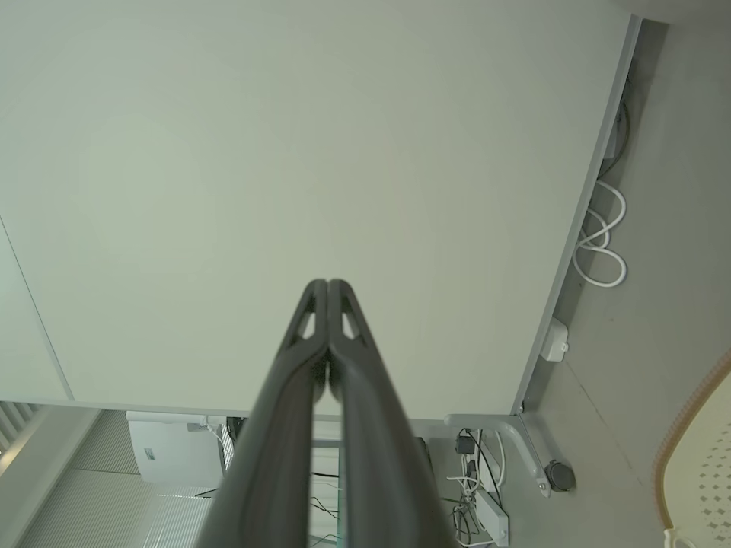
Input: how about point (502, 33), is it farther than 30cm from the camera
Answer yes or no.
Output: Yes
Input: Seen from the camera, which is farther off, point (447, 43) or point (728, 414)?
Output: Comparing point (728, 414) and point (447, 43), the more distant object is point (447, 43).
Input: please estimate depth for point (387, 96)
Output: The camera sees point (387, 96) at a depth of 63.2cm.
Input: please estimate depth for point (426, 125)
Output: Relative to the camera, point (426, 125) sits at a depth of 65.7cm.
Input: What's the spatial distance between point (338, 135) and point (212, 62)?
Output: A string stretched from point (338, 135) to point (212, 62) would measure 23.9cm.
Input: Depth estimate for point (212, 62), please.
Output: The depth at point (212, 62) is 58.7cm.
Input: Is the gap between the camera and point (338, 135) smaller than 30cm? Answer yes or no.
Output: No
